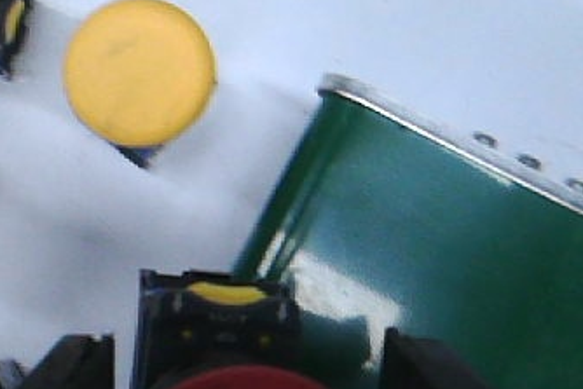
Within the frame, could more equal-width items be lined up side by side to the right of the yellow-capped button at (140,63) than to its left? -> yes
For someone looking through this camera's viewfinder, is the yellow-capped button at (140,63) on their right or left? -> left
